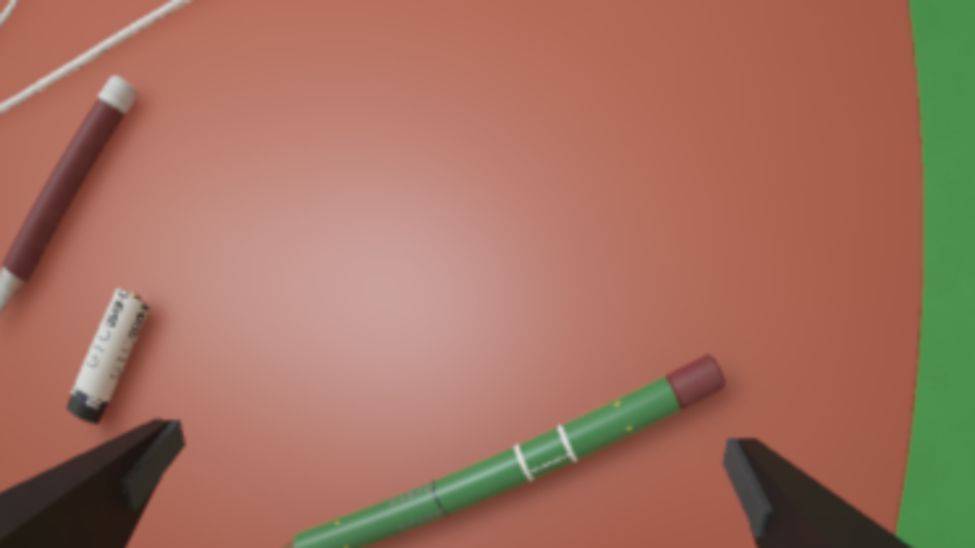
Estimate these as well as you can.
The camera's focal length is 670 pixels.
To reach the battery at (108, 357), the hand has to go left.
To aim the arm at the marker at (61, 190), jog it 0.182 meters to the left and 0.013 meters up.
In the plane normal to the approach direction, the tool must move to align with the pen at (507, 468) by 0.010 meters to the right and 0.046 meters down.
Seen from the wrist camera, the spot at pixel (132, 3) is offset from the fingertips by 0.187 meters to the left.
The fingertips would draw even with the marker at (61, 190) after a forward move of 0.148 meters.
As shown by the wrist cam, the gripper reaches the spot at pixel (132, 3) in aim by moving up.
